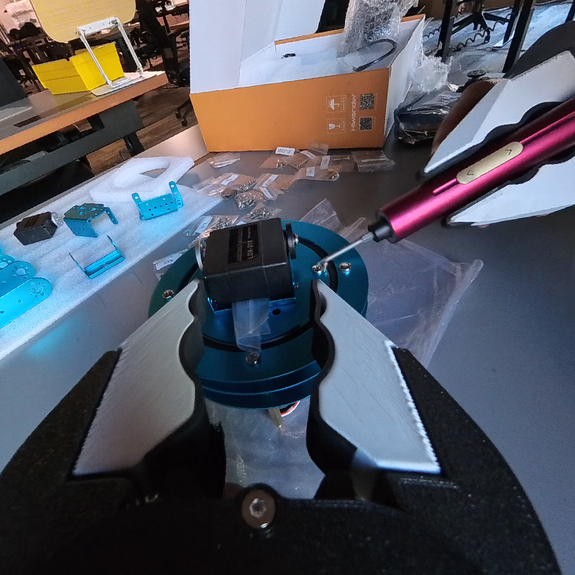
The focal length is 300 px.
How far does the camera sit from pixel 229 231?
160 millimetres

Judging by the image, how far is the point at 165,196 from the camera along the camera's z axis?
37.1 cm

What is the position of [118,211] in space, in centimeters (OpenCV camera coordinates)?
(-23.7, -10.5, 41.4)

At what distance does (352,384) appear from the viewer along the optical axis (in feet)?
0.264

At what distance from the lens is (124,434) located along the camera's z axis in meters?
0.062

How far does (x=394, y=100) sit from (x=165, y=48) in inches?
147.80

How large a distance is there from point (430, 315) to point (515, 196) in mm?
93

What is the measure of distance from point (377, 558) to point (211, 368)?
10.1 centimetres

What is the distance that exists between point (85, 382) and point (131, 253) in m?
0.298

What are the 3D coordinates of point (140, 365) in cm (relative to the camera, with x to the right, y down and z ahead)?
(-4.2, 2.2, 8.1)

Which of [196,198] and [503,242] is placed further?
[196,198]

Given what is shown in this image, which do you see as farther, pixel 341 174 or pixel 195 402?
pixel 341 174

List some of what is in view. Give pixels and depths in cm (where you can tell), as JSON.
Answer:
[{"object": "clear plastic bag", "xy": [418, 302]}, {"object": "black servo", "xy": [245, 262], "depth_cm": 14.0}, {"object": "screw", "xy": [318, 268], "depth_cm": 16.6}, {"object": "open orange box", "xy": [292, 113], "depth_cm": 43.9}, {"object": "screwdriver", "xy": [489, 176], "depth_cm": 15.9}]

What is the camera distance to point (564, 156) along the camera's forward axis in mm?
170

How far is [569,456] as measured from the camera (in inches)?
6.22

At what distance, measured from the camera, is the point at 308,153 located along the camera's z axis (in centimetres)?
45.2

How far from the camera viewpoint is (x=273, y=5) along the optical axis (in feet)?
1.980

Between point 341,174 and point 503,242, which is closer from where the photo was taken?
point 503,242
